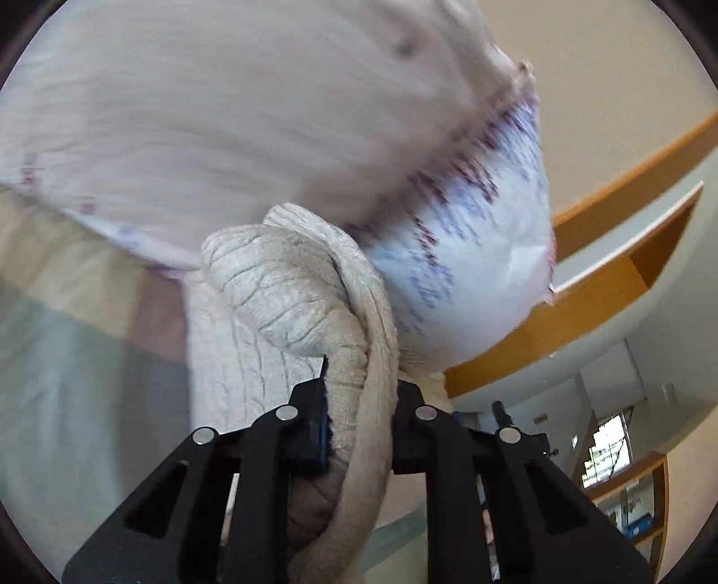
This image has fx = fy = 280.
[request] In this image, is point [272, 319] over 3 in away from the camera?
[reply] yes
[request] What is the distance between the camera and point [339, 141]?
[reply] approx. 7.8 in
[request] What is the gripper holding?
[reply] The gripper is holding a bunched-up piece of cream knit fabric.
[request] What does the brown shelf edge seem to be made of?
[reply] Wood
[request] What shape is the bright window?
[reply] The bright window is roughly rectangular.
